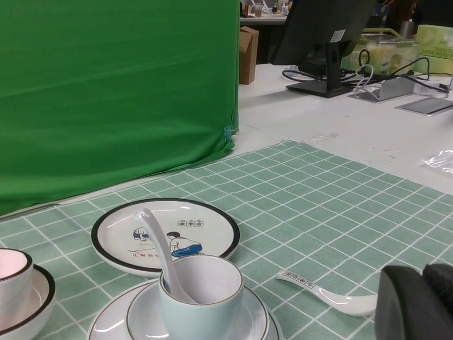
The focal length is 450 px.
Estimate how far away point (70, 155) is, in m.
0.69
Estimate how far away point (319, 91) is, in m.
1.54
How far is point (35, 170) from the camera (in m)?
0.65
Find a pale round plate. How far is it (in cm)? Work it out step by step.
Location: (199, 228)
Edge pixels: (96, 252), (230, 216)
Apparent span = √((230 − 96)² + (252 − 216)²) = 139 px
Real span ≈ 19.2 cm
Depth = focal length × real span ÷ apparent span = 450 × 19.2 ÷ 139 = 62.2 cm
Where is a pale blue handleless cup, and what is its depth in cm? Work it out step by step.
Location: (199, 324)
Edge pixels: (160, 306), (240, 306)
Apparent span = 240 − 160 = 80 px
Real span ≈ 6.8 cm
Depth = focal length × real span ÷ apparent span = 450 × 6.8 ÷ 80 = 38.2 cm
